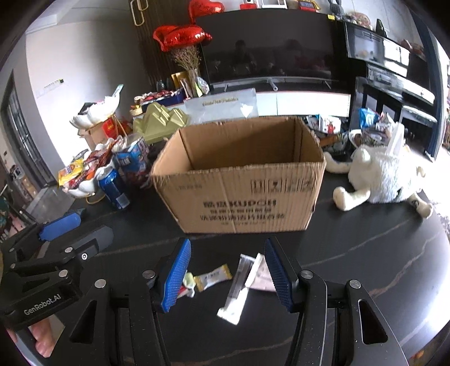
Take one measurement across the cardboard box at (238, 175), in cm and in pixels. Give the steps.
Physical span ≈ 20.2 cm
Edge pixels: (236, 121), (241, 232)
Span in pixels = √((241 − 236)² + (232 − 121)²) = 111 px
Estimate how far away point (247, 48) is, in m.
1.09
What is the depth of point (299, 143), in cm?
28.9
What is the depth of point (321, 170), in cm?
18.5
